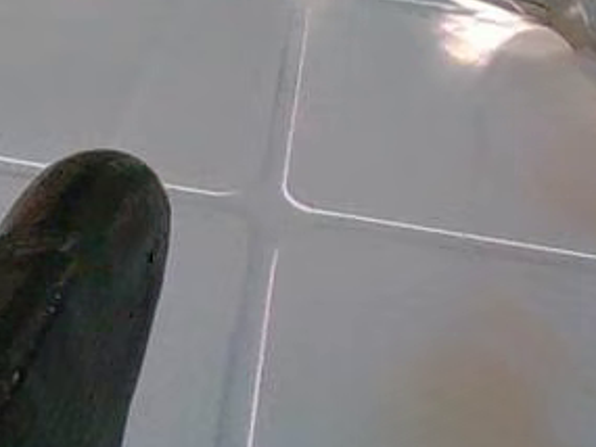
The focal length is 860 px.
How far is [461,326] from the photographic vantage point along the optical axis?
159mm

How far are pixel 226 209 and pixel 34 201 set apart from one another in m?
0.100

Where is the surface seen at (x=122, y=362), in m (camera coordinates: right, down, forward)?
(-0.017, 0.014, 0.088)

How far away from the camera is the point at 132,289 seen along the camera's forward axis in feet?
0.295

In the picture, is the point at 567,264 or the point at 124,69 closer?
the point at 567,264

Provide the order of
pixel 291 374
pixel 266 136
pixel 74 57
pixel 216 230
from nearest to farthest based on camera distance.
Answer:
pixel 291 374 → pixel 216 230 → pixel 266 136 → pixel 74 57

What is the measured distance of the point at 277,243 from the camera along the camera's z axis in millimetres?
178

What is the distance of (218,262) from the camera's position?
17.4 centimetres

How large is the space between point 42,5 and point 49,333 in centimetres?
21.6

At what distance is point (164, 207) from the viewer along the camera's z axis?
0.336ft

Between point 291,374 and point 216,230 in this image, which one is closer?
point 291,374

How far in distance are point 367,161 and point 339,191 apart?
1.3 cm

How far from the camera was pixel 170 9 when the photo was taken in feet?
0.853

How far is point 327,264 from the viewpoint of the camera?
173mm

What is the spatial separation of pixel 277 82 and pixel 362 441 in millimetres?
113

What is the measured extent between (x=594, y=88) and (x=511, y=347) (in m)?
0.099

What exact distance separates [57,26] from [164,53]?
0.037 metres

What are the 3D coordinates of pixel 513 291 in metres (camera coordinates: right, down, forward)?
(0.043, 0.013, 0.166)

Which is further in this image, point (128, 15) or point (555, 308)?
point (128, 15)

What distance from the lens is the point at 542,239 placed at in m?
0.178

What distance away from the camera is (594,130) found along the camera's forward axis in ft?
0.681

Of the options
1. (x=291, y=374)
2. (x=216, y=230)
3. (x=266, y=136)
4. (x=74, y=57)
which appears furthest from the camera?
(x=74, y=57)

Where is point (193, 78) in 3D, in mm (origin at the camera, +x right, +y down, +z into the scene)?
(-27, -39, 228)
